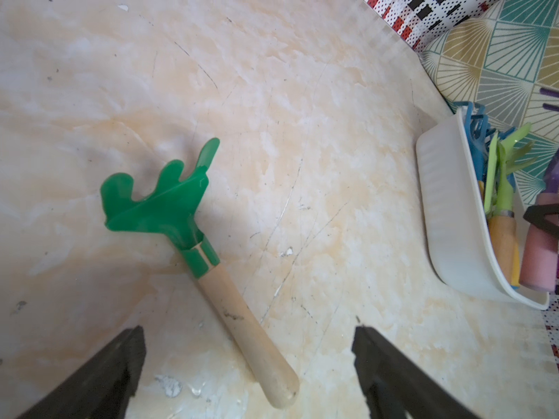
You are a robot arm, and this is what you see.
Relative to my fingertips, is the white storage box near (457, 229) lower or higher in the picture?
Higher.
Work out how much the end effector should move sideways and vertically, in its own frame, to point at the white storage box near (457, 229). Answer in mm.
245 millimetres to the right / 57 millimetres down.
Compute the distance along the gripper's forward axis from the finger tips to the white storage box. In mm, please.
172 millimetres.
